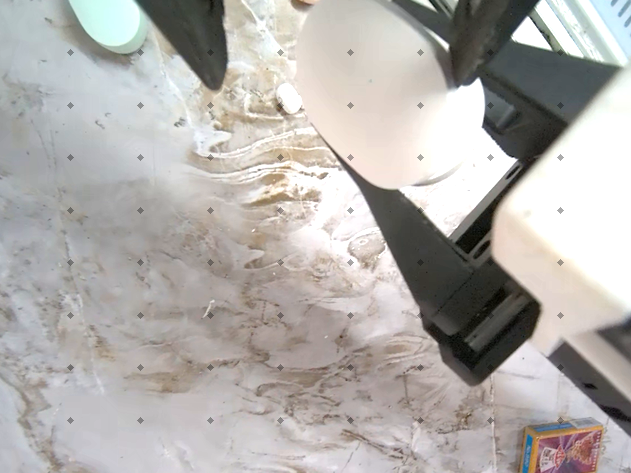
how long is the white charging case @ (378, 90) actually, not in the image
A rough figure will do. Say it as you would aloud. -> Sixty-two millimetres.
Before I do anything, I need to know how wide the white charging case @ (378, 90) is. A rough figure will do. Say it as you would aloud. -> Forty-two millimetres.
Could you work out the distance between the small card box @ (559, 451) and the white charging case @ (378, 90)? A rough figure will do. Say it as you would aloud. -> Four hundred fifty-eight millimetres.
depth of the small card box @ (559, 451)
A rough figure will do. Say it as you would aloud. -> Four hundred twenty-one millimetres.
